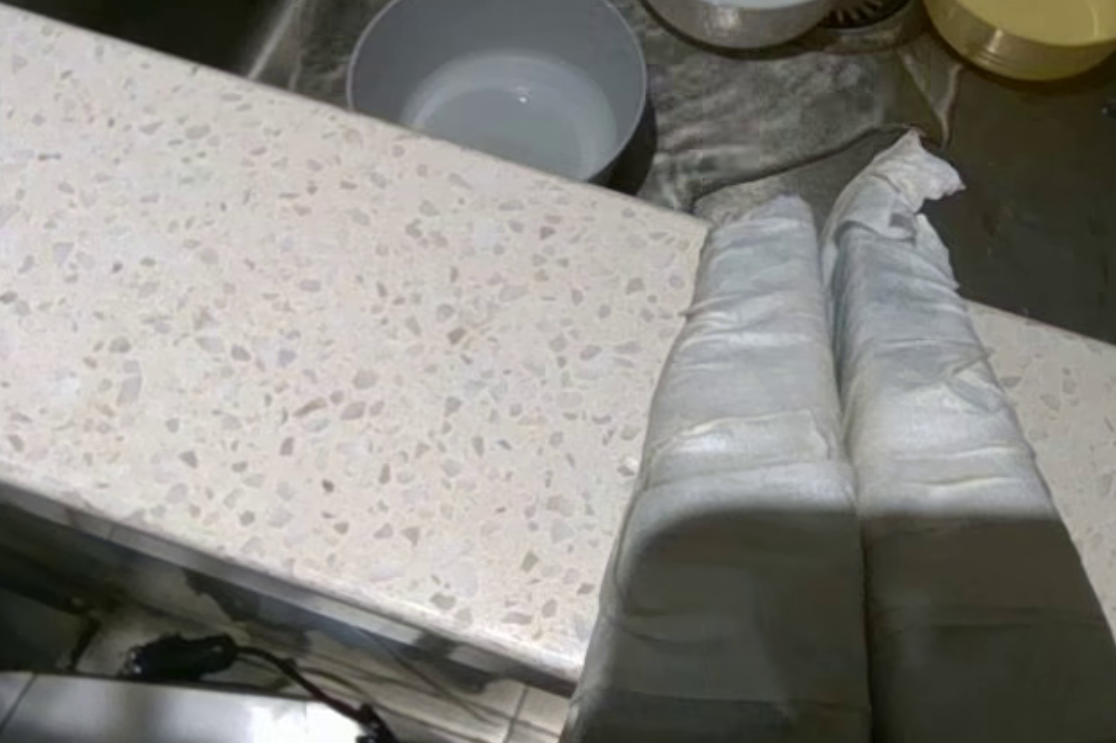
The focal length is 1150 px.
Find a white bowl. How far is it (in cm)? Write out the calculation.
Location: (500, 63)
Edges: (375, 16), (644, 101)
Size in the image = √((644 − 375)² + (101 − 16)²) = 282 px
Real size ≈ 12.0 cm
Distance = focal length × real size / size in the image = 1150 × 12.0 / 282 = 48.9 cm
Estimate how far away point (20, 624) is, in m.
0.84
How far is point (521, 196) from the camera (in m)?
0.25
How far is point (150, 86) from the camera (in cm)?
25.1
